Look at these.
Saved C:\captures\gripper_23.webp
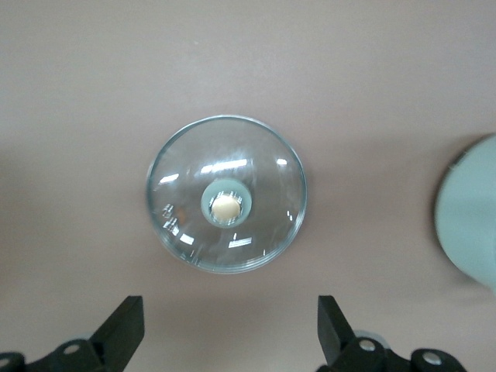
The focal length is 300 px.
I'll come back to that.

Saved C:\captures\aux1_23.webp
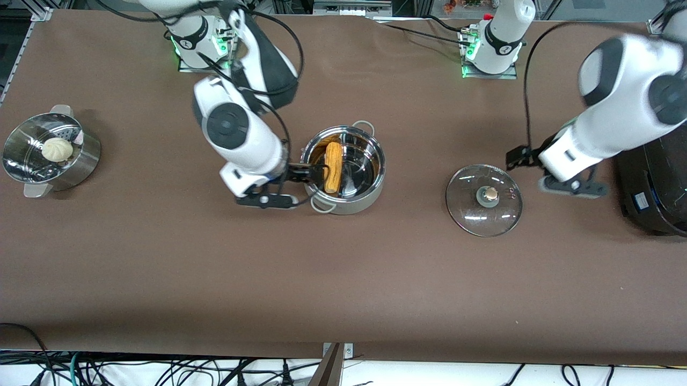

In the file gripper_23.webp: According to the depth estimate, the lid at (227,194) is 0.434 meters from the camera.
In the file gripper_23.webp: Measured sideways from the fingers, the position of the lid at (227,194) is 0.023 meters to the left.
